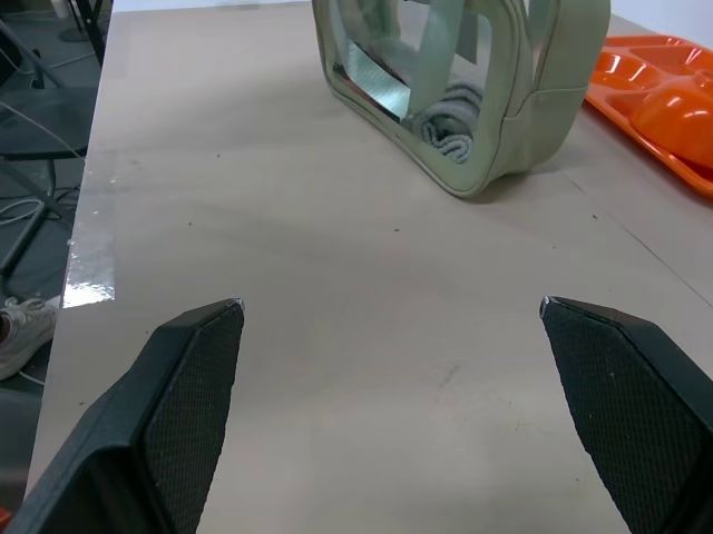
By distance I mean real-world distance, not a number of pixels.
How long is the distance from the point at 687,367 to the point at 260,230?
0.870 ft

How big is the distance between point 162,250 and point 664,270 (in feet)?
1.072

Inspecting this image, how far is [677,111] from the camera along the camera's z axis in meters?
0.366

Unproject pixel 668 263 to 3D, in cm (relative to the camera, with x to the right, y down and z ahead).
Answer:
(21.0, -0.3, 28.8)

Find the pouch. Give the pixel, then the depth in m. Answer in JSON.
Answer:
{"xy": [468, 101], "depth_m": 0.321}

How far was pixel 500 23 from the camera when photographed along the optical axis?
254 millimetres

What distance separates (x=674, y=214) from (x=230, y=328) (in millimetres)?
357

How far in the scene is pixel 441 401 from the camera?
0.212 m

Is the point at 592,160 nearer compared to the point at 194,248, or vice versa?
the point at 194,248

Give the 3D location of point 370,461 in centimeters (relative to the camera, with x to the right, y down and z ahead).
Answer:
(0.8, 8.4, 19.1)

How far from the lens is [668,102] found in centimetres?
37.3

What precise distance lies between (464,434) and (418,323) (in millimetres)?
67

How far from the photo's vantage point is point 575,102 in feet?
1.010

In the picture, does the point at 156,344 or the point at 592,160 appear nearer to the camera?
the point at 156,344

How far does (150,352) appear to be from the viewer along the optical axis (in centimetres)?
7.1

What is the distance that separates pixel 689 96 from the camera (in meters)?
0.363

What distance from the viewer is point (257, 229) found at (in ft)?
0.996

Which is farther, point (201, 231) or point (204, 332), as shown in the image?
point (201, 231)
